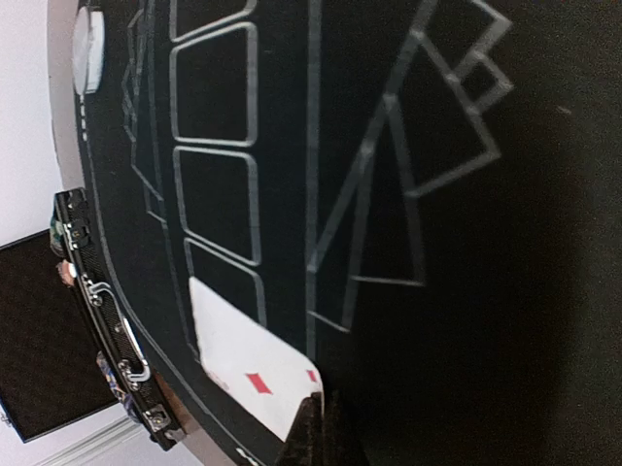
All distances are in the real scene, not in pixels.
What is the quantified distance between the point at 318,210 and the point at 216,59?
0.054 m

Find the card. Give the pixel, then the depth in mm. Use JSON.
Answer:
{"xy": [243, 359], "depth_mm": 123}

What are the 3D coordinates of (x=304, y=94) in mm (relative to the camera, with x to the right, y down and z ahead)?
(-3, -32, 65)

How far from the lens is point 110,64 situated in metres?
0.137

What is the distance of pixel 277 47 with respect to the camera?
0.065 metres

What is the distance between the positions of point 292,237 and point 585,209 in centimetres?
6.4

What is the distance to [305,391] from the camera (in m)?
0.101

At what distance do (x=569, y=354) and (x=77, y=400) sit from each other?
0.593 meters

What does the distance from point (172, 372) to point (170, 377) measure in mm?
13

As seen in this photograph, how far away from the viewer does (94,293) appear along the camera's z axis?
0.257 m

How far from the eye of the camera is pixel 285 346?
0.099 m

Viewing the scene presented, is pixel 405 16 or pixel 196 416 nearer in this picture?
pixel 405 16

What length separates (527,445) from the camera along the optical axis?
0.174ft

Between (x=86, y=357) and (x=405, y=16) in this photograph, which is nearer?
(x=405, y=16)

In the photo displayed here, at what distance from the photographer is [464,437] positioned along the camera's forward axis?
6.4 cm

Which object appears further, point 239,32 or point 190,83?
point 190,83

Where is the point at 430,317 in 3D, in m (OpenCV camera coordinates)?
(0.022, 0.015, 0.062)

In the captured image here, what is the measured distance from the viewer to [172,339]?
0.584 ft
